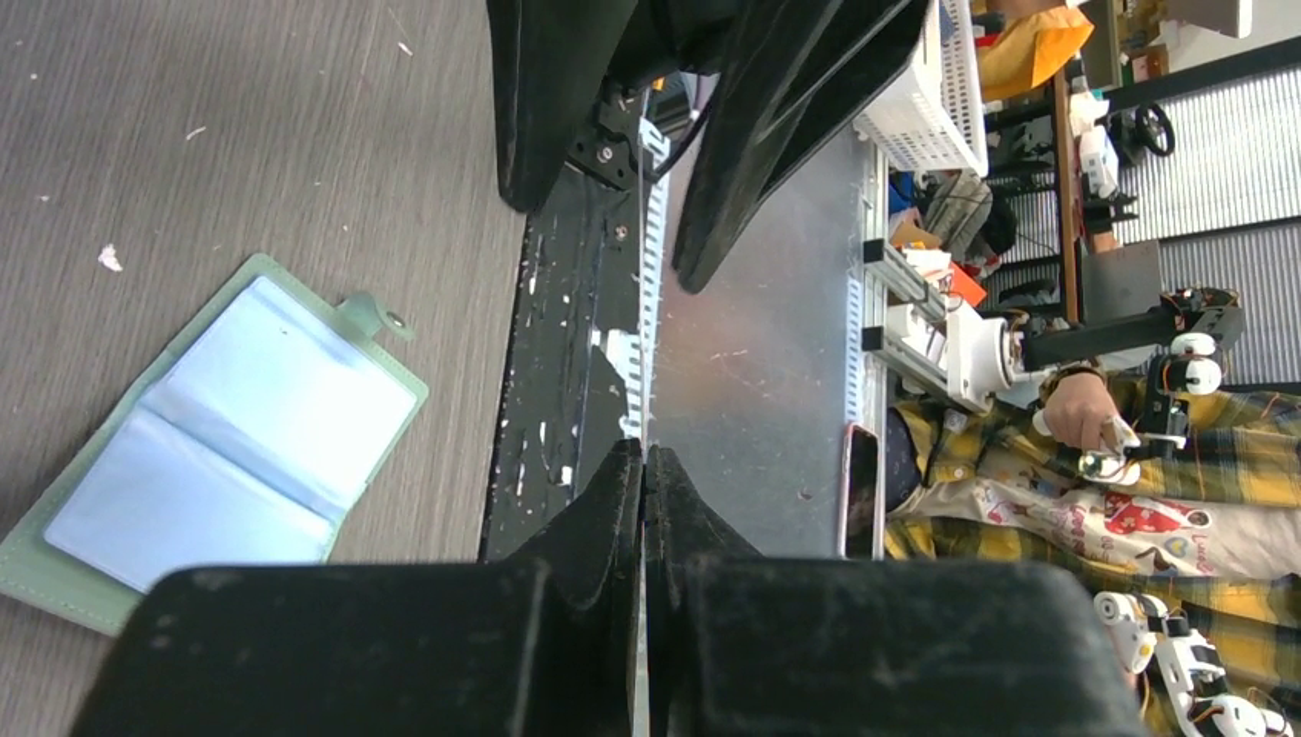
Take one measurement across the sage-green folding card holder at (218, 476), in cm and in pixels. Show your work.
Physical size ≈ 17.3 cm
Edges: (97, 628), (372, 298)
Apparent size = √((372 - 97)² + (628 - 298)²) = 430 px
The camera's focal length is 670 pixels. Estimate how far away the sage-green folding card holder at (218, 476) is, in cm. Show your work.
Depth = focal length · physical size / apparent size = 670 · 17.3 / 430 = 27.0 cm
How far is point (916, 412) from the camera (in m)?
1.022
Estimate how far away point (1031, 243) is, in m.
3.290
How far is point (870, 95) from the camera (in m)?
0.153
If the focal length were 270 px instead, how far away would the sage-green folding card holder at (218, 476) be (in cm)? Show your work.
Depth = focal length · physical size / apparent size = 270 · 17.3 / 430 = 10.9 cm
